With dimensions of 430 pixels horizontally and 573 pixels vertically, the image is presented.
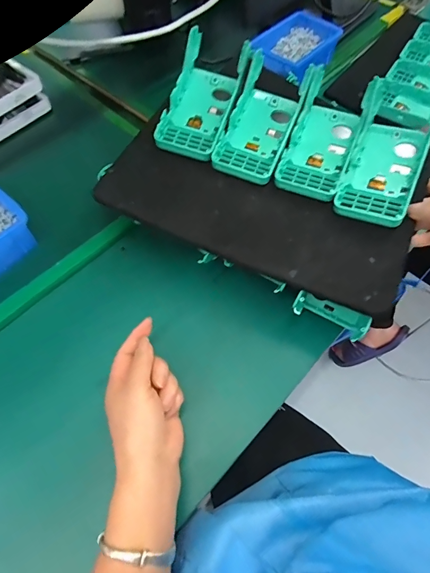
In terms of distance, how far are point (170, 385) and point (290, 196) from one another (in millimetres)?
248

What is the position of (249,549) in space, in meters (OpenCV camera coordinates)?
(0.032, 0.245, 0.330)

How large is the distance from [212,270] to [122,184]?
14.8cm

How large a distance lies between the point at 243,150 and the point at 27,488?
473 mm

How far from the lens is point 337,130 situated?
18.02 inches

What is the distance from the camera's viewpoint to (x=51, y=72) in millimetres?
603

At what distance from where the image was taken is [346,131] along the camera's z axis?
45.4 cm

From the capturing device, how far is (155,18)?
66.6 cm

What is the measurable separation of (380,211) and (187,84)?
0.989 ft

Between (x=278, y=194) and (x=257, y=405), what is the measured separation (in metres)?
0.25

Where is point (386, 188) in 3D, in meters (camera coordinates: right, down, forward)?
(0.195, -0.111, 0.403)

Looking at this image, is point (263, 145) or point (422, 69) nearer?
point (263, 145)

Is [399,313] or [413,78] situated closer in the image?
[413,78]

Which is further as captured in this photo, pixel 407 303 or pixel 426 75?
pixel 407 303

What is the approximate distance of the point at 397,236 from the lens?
1.248 feet

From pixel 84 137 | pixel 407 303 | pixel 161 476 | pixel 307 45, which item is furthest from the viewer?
pixel 407 303

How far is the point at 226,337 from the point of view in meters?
0.45

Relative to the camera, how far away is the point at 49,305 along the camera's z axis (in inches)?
17.98

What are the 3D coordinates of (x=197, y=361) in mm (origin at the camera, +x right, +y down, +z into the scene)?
(-22, 95, 447)

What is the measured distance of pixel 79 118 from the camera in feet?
1.81

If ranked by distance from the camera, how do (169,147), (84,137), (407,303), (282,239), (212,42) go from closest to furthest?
1. (282,239)
2. (169,147)
3. (84,137)
4. (212,42)
5. (407,303)

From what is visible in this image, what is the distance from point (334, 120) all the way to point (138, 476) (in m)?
0.47

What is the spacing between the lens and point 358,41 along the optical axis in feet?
2.26
